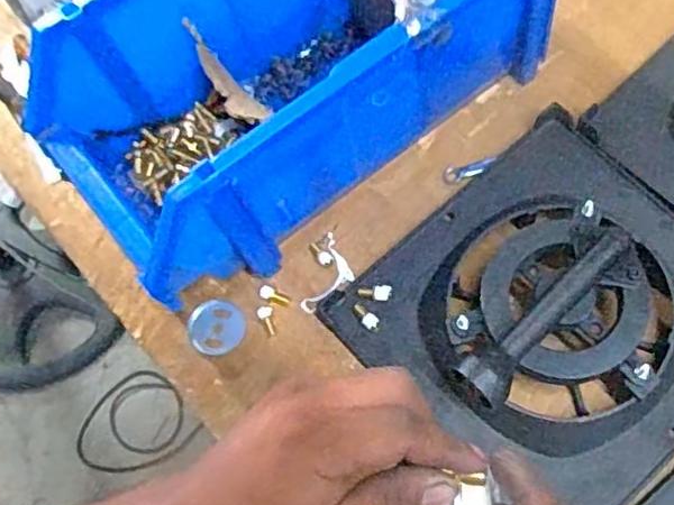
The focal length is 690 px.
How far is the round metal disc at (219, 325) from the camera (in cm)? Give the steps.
Edges: (185, 329), (246, 329)
Real size ≈ 5.6 cm
Size in pixels = 246 - 185 = 61 px
Distance = focal length * real size / size in pixels = 690 * 5.6 / 61 = 63.3 cm
